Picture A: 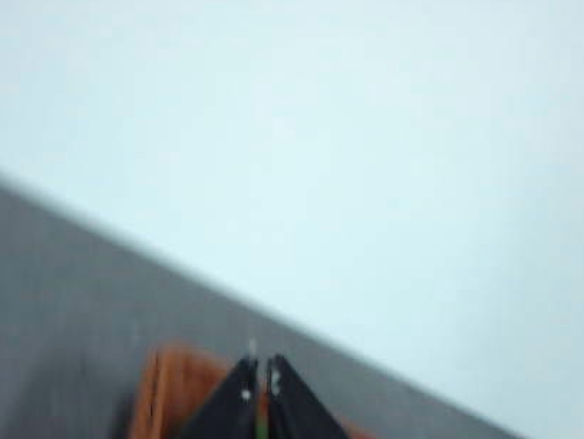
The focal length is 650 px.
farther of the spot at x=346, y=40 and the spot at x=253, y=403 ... the spot at x=346, y=40
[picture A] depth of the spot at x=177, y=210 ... 75.1 cm
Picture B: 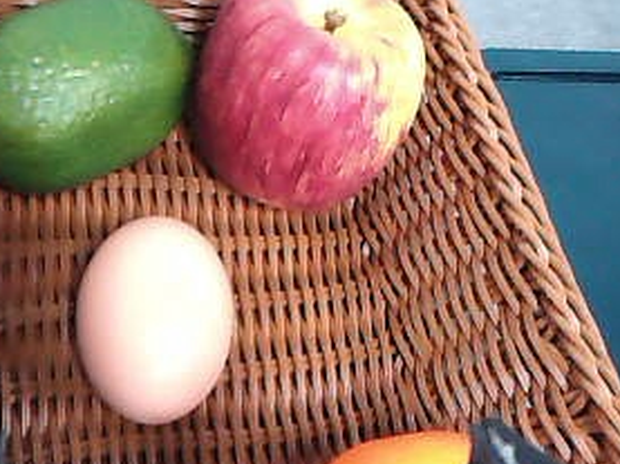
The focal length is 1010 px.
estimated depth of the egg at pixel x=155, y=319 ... 26.9 cm
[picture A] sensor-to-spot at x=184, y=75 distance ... 70.8 cm
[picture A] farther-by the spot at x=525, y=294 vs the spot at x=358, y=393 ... 11.5 cm
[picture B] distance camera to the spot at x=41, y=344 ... 29.3 cm
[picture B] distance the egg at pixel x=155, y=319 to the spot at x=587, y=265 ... 19.1 cm
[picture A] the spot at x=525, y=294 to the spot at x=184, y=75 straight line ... 48.9 cm
